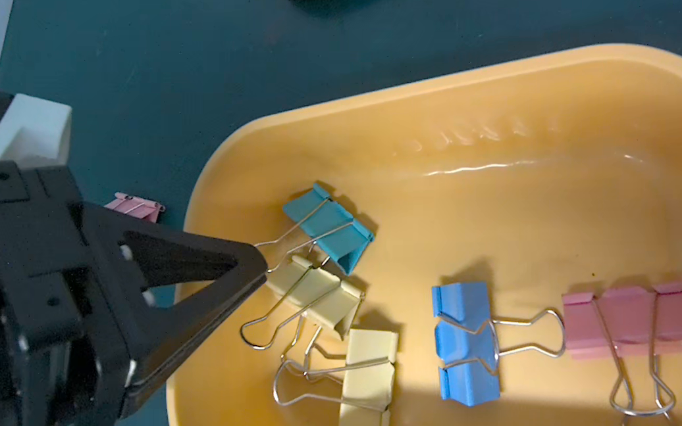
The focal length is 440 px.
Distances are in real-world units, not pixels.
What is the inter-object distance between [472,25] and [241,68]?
18.0 centimetres

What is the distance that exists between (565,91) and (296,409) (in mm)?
210

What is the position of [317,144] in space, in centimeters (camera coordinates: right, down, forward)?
(-1.1, -3.5, 24.8)

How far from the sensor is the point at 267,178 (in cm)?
26.7

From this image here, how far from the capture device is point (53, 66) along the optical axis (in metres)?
0.508

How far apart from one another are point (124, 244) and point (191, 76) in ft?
0.800

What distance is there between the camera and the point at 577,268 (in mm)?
197

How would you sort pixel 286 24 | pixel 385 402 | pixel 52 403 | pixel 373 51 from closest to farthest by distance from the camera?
pixel 52 403 → pixel 385 402 → pixel 373 51 → pixel 286 24

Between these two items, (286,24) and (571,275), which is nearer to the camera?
(571,275)

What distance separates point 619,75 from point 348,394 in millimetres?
185

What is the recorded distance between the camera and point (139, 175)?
0.392 meters

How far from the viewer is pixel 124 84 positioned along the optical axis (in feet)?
1.419

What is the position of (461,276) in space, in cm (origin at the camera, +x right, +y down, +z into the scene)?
(6.4, 3.1, 22.6)

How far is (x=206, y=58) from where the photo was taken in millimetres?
381

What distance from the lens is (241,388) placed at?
0.250m

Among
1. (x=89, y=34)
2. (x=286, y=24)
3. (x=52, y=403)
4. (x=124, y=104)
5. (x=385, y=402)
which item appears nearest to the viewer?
(x=52, y=403)

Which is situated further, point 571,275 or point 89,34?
point 89,34

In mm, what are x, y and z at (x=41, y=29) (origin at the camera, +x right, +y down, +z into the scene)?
(-323, -187, 542)

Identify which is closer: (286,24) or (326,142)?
(326,142)

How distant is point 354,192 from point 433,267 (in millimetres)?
68

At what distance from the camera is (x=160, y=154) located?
384 mm

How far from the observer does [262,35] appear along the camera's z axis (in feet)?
1.153

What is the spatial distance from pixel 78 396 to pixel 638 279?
8.68 inches
